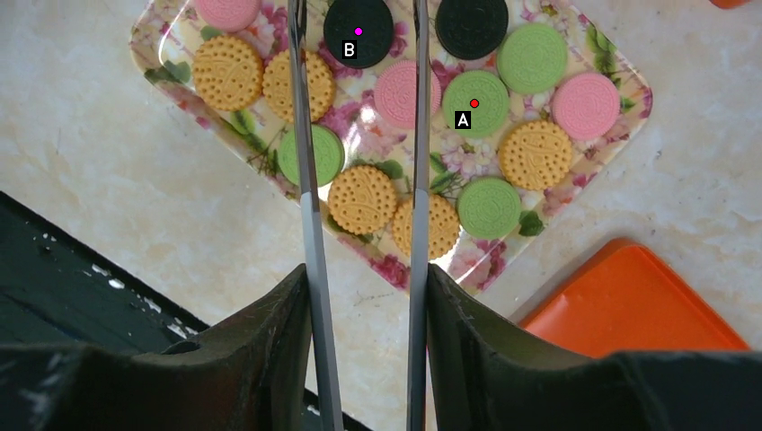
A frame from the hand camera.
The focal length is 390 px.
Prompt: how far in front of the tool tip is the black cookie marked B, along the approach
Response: 170mm

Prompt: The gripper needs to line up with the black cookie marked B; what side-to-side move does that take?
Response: 10mm to the left

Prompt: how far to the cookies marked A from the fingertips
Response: 160mm

